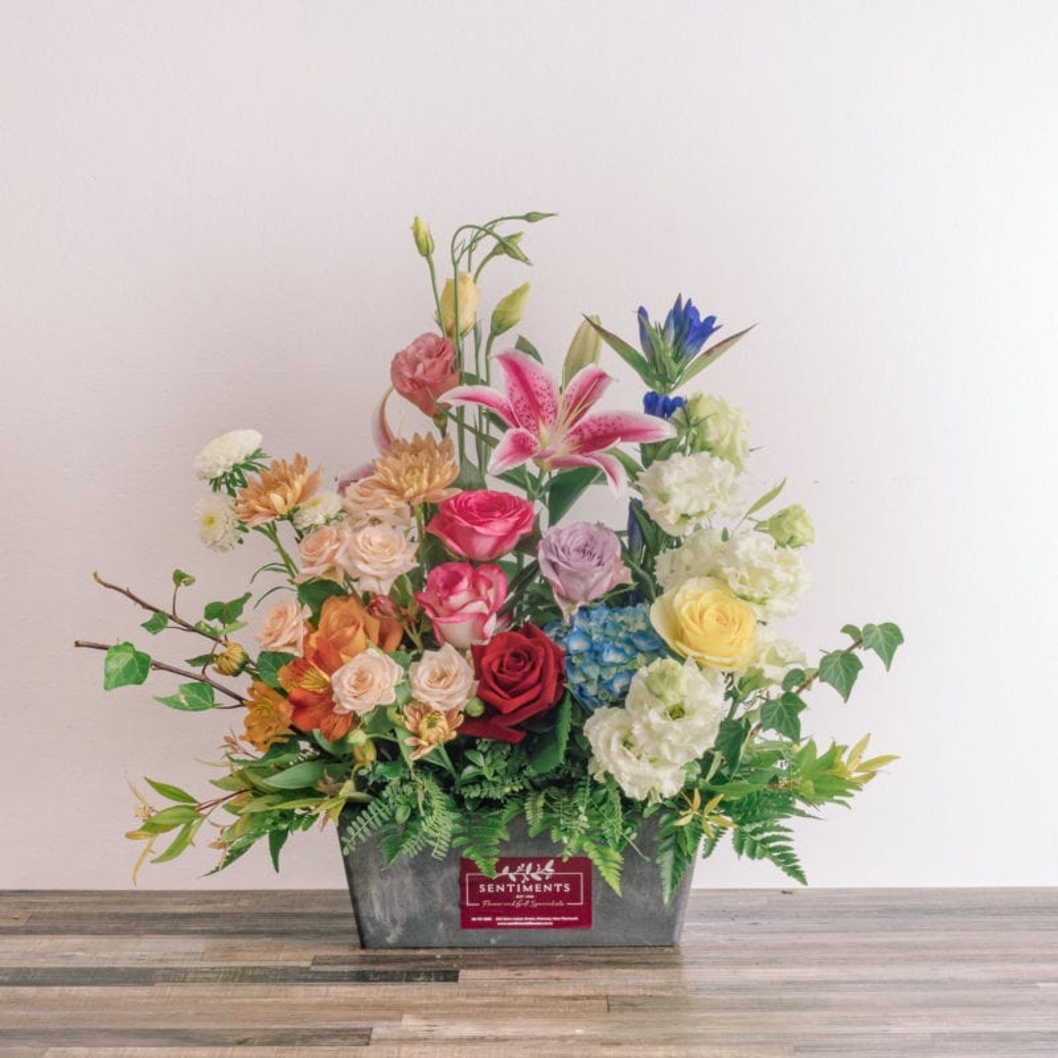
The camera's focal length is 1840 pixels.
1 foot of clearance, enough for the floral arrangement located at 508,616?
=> No
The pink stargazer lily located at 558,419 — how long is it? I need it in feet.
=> 0.5 feet
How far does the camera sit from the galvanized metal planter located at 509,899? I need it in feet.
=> 4.2 feet
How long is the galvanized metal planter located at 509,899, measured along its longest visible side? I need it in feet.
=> 0.8 feet
